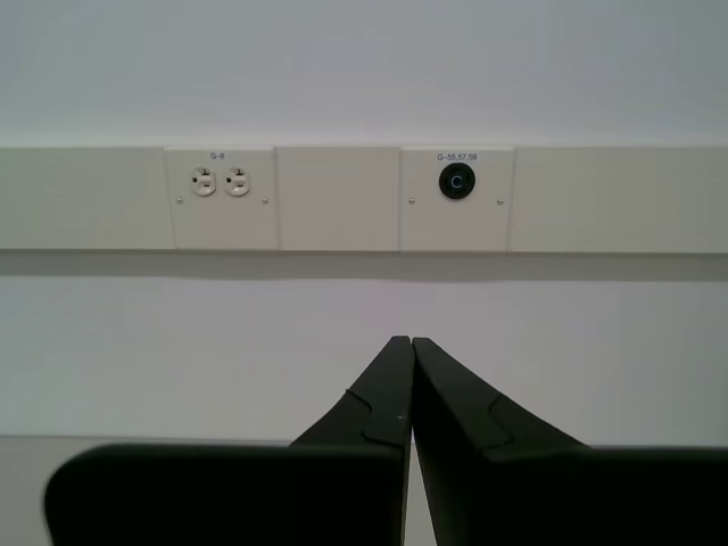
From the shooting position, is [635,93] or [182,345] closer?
[635,93]

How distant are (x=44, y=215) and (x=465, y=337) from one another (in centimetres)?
47.2

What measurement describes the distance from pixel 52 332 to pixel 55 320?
0.67 inches

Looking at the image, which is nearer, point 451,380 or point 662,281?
point 451,380

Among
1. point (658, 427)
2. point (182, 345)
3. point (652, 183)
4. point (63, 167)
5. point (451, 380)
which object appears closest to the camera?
point (451, 380)

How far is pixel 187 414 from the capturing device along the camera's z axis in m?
0.555

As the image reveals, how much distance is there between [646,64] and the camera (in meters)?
0.437

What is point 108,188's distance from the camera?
1.399 ft

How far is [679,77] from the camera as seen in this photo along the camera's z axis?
0.442 m

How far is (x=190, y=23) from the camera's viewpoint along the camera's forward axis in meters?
0.412

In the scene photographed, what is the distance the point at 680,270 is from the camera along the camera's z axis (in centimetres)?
53.3

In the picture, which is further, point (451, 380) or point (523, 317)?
point (523, 317)

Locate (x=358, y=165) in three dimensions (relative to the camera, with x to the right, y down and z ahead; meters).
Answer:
(-0.012, -0.109, 0.440)

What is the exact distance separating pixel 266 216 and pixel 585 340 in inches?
16.36

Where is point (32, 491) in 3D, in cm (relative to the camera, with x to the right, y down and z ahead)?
(-39.4, 25.2, 51.3)

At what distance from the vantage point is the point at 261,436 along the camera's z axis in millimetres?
571

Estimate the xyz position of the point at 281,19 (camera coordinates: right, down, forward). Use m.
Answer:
(-0.085, -0.241, 0.414)

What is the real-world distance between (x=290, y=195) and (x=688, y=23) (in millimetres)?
422

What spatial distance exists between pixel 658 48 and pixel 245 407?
60.3 cm

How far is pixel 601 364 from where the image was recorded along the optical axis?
571 millimetres

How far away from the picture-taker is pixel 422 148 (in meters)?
0.439

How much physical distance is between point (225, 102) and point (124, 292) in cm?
24.2

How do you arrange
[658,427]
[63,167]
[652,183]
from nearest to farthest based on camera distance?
[63,167] < [652,183] < [658,427]
